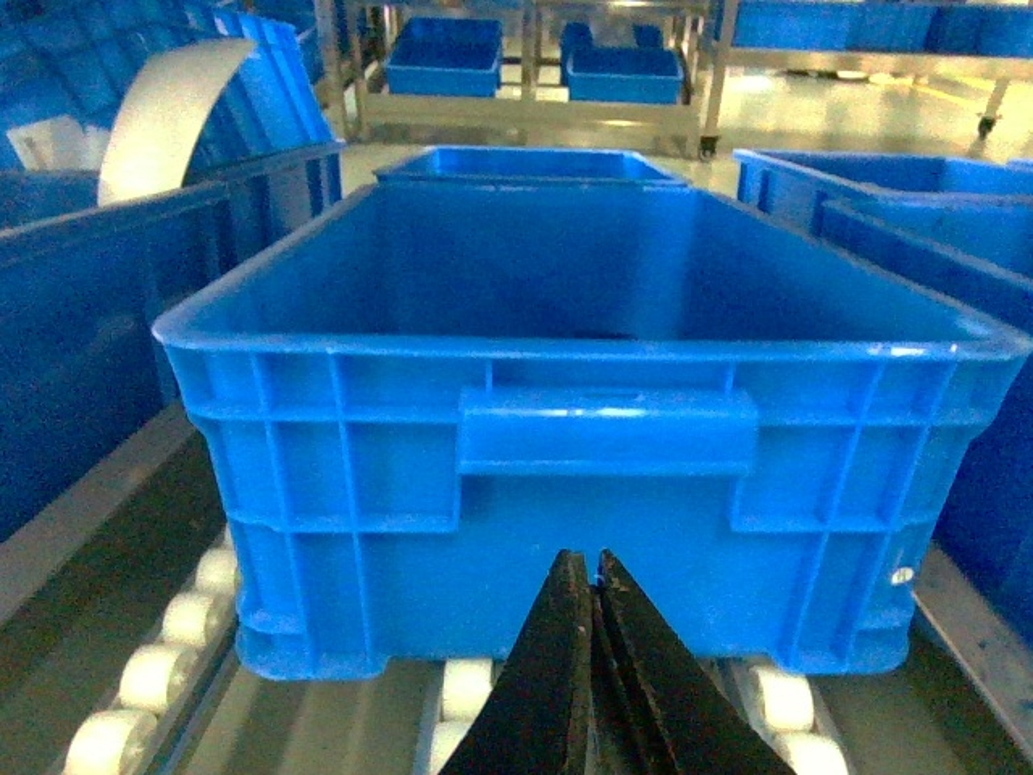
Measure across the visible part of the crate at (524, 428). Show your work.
Real size: about 29.3 cm
Edge pixels: (203, 433), (988, 422)
Size in pixels = sqrt((988 - 203)^2 + (433 - 422)^2) = 785 px
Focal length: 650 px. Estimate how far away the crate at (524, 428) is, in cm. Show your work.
Distance = focal length * real size / size in pixels = 650 * 29.3 / 785 = 24.3 cm
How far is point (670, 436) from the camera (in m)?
0.220
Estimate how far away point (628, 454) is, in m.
0.222
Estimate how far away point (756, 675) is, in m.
0.301
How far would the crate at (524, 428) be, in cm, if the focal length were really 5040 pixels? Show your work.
Distance = focal length * real size / size in pixels = 5040 * 29.3 / 785 = 188.1 cm
